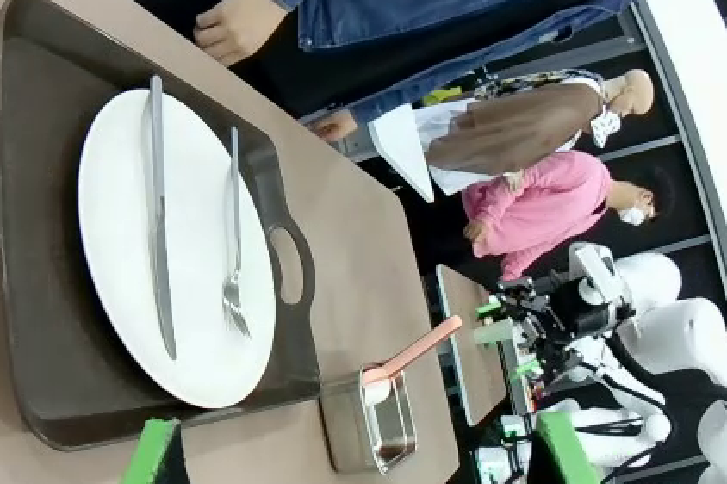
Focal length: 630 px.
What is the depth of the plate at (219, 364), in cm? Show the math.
Actual span ≈ 24.8 cm
Edge pixels: (124, 94), (228, 405)
Span in pixels = √((228 - 124)² + (405 - 94)²) = 328 px
Distance from the camera = focal length × actual span / span in pixels = 630 × 24.8 / 328 = 47.6 cm
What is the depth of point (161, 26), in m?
0.55
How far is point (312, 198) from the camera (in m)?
0.82
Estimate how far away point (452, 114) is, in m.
2.26
